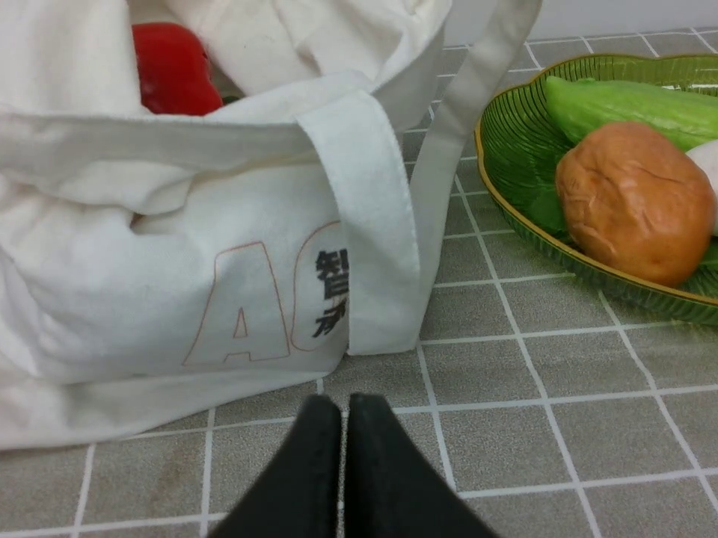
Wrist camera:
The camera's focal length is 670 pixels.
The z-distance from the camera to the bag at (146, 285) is 22.2 centimetres.
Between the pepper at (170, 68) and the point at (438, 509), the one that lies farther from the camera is the pepper at (170, 68).
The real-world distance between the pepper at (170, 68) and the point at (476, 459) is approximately 22.1 centimetres.
